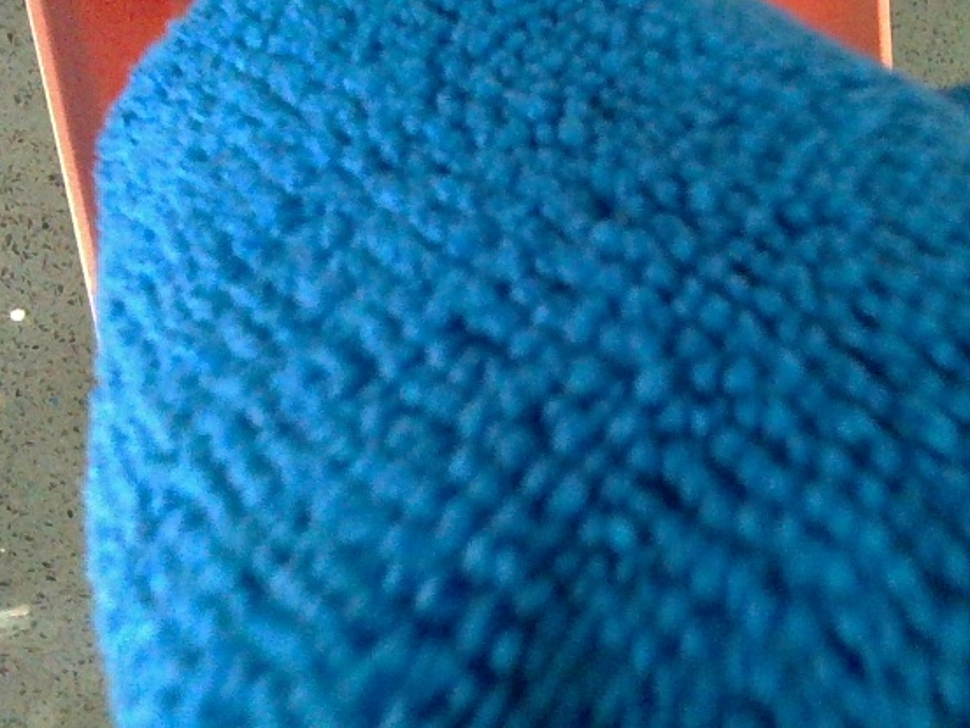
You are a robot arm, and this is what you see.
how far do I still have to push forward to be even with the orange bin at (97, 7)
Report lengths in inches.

5 inches.

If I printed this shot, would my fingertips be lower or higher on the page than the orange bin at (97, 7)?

The fingertips are lower in the shot.

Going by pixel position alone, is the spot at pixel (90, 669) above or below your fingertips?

In the image, the spot at pixel (90, 669) is below the fingertips.

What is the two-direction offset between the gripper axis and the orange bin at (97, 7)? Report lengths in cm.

It's 14 centimeters left and 5 centimeters up in the gripper's frame.

